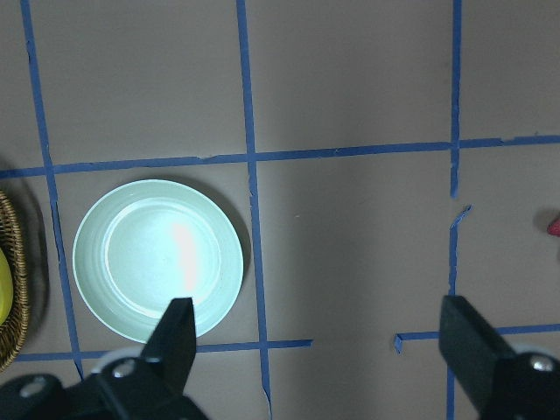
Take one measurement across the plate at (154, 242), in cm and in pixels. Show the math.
Physical size ≈ 19.7 cm
Edge pixels: (74, 267), (241, 251)
Size in pixels = √((241 - 74)² + (267 - 251)²) = 168 px
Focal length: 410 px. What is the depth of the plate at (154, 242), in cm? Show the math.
Distance from the camera = focal length · physical size / size in pixels = 410 · 19.7 / 168 = 48.1 cm
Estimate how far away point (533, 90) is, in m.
0.47
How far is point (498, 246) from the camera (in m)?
0.50
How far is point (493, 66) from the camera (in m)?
0.46
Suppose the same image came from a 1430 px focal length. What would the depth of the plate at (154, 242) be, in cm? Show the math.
Distance from the camera = focal length · physical size / size in pixels = 1430 · 19.7 / 168 = 167.7 cm
